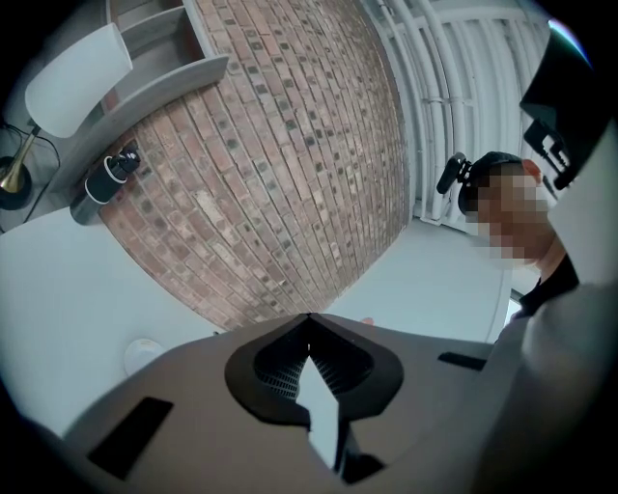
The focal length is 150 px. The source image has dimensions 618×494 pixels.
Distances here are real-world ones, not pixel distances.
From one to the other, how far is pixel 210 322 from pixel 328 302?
774mm

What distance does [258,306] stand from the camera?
68.7 centimetres

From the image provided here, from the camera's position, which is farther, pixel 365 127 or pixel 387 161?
pixel 387 161

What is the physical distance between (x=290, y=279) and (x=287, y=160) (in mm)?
551

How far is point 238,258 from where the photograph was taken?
0.545 metres

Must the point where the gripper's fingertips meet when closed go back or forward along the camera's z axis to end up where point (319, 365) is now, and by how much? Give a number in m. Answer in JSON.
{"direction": "back", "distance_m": 0.019}

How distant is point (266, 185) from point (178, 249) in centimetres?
38.8

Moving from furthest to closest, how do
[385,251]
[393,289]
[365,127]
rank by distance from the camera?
[385,251]
[393,289]
[365,127]

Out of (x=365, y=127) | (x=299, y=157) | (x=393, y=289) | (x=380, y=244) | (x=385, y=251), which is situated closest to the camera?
(x=299, y=157)

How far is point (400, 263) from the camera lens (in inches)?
44.54

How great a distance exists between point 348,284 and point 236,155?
1058mm

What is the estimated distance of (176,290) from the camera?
0.438 m

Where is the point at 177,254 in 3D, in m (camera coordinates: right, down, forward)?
(-0.456, 0.036, 0.409)

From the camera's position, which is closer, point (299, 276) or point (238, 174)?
point (238, 174)

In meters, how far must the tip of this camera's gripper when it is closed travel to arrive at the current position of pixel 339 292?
1.034

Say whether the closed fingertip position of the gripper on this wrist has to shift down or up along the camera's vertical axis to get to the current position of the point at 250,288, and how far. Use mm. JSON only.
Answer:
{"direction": "down", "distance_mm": 147}

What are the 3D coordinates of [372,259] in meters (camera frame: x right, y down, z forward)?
(0.539, 0.127, 1.166)

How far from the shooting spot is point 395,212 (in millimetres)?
1140

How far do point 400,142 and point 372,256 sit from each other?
934mm

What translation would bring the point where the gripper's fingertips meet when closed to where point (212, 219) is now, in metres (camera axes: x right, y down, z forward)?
(-0.333, -0.137, 0.335)

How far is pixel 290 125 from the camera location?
0.461 m

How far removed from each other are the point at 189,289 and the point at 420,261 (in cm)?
154.7

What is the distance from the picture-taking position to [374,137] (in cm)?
70.7

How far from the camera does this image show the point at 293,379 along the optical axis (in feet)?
0.270

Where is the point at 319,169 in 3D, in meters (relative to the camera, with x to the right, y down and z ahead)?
(0.049, -0.329, 0.600)

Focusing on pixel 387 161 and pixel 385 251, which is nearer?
pixel 387 161

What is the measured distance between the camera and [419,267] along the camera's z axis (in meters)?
1.035
